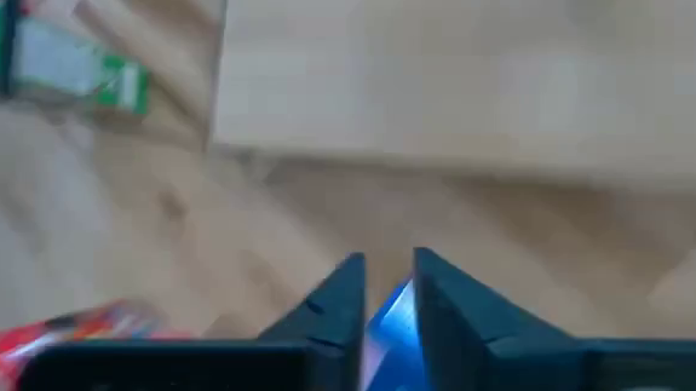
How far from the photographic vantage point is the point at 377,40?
0.842 feet

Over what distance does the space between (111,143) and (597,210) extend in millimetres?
413

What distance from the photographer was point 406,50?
25.1cm

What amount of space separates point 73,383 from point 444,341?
0.202ft

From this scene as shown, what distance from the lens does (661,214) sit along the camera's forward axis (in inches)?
9.76

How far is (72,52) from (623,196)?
1.316 ft

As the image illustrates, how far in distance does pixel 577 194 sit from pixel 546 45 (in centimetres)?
10.1

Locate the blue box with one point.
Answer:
(390, 323)

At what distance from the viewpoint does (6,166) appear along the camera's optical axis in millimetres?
418

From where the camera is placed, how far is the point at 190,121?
352 millimetres

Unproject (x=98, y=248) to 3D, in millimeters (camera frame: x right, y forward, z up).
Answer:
(-240, 380, -51)

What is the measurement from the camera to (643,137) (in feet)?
0.696

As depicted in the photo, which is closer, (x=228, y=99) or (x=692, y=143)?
(x=692, y=143)

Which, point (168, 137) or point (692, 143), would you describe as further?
point (168, 137)

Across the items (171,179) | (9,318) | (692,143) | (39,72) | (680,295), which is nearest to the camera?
(692,143)

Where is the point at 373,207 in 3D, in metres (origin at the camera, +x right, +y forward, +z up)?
(0.020, 0.303, -0.009)

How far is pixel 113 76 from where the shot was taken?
32.7cm

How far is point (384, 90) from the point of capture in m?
0.255
